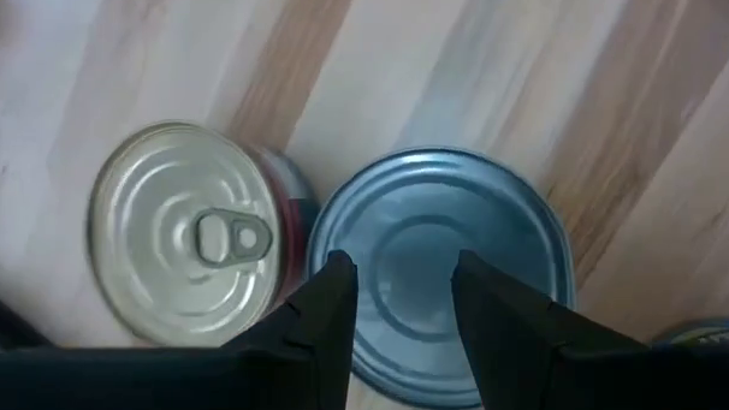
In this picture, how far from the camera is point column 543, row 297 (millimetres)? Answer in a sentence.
The camera is 76 millimeters from point column 543, row 297.
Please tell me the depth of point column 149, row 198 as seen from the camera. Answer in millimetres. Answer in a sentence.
It's 137 millimeters away.
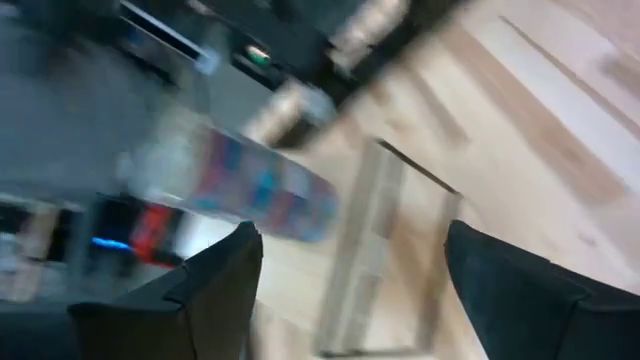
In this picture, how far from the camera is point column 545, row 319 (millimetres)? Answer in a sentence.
The camera is 64 millimeters from point column 545, row 319.
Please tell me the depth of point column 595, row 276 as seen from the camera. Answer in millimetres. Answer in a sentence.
It's 303 millimeters away.
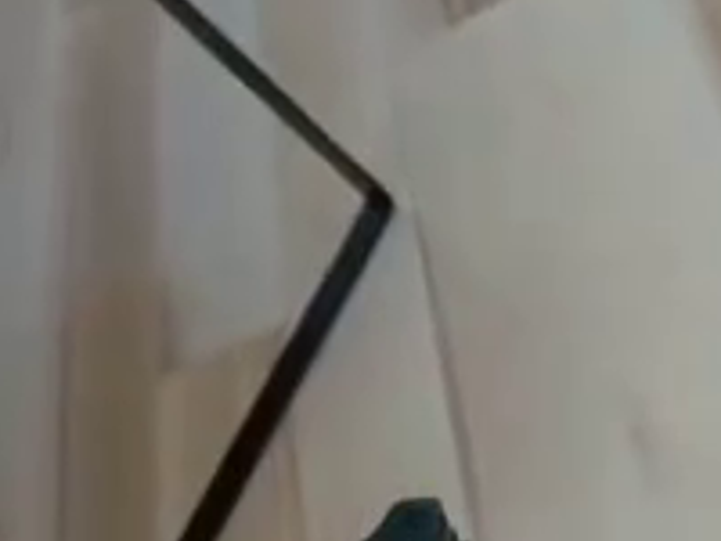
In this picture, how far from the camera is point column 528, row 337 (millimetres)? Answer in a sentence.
The camera is 289 millimeters from point column 528, row 337.
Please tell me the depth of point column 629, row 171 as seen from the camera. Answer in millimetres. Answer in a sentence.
It's 299 millimeters away.
